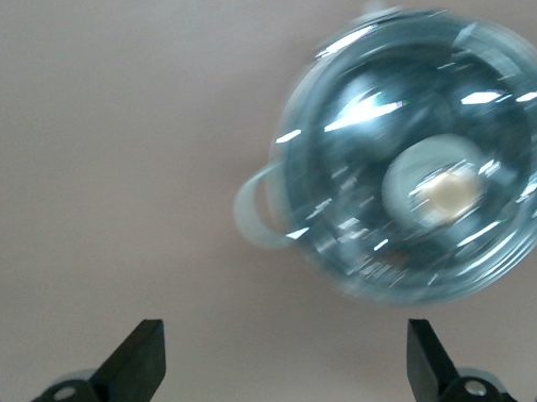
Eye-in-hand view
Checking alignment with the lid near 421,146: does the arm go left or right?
Right
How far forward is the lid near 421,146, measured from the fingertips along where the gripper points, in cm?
19.5 cm
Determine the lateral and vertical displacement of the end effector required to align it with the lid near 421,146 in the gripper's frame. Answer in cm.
Right by 10.3 cm, up by 6.8 cm
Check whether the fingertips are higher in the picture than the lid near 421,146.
No
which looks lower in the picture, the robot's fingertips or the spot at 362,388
The spot at 362,388
